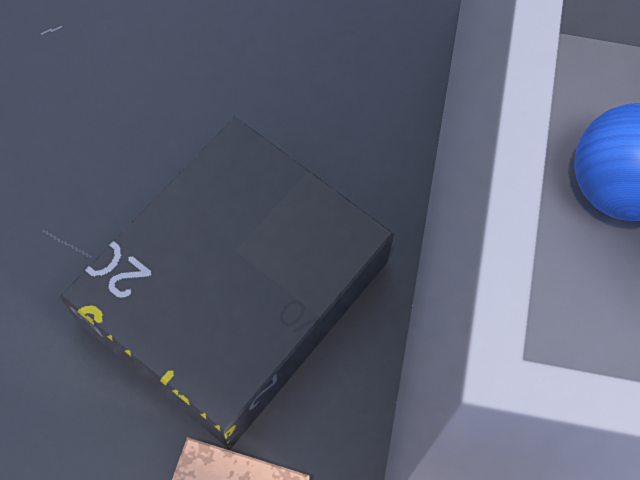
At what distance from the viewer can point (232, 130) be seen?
326mm

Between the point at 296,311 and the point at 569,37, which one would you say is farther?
the point at 569,37

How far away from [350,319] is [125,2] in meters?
0.154

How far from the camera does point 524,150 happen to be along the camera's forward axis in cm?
16.5

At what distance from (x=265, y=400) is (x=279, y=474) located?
28 millimetres

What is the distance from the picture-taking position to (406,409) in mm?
268

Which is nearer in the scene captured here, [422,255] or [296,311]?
[296,311]

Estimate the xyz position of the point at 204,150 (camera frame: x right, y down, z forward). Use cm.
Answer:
(-3.8, -3.0, 32.3)

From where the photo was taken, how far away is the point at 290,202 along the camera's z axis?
0.317 m

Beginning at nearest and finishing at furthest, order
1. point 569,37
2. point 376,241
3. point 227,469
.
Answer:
point 227,469, point 376,241, point 569,37

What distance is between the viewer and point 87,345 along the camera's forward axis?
325 mm

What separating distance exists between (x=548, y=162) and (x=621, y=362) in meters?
0.076

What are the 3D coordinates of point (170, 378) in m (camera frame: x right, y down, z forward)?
(-0.045, 0.042, 0.294)

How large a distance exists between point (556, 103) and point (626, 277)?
0.071 meters

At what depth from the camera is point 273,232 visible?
313 millimetres

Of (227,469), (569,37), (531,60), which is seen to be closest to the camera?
(531,60)

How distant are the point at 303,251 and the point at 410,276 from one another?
0.046m

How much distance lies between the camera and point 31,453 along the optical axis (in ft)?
1.022

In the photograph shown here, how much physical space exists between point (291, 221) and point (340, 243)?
17 millimetres

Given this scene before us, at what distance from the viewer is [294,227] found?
1.028 ft

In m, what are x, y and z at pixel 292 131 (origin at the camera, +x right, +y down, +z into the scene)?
(-0.010, -0.040, 0.358)

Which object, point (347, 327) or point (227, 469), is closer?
point (227, 469)

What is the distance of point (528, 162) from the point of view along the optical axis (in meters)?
0.164
